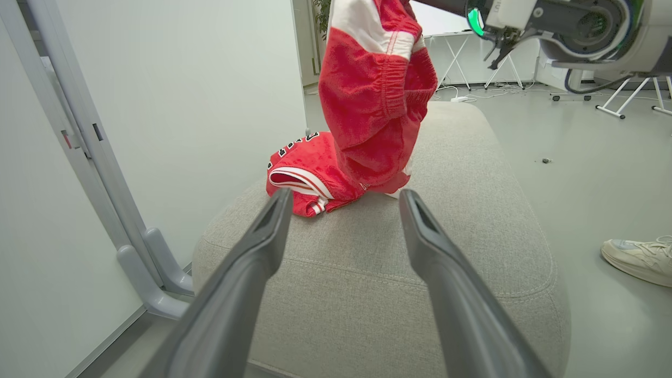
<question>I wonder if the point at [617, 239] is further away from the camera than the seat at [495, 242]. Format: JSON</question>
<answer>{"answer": true}</answer>
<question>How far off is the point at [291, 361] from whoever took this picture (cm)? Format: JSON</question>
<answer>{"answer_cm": 40.5}</answer>
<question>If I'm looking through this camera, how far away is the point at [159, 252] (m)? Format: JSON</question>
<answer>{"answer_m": 0.649}</answer>
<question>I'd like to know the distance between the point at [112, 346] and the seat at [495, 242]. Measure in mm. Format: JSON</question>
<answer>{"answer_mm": 844}</answer>
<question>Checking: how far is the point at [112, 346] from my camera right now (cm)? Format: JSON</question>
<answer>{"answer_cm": 61.2}</answer>
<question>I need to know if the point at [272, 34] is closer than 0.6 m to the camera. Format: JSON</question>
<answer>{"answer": false}</answer>
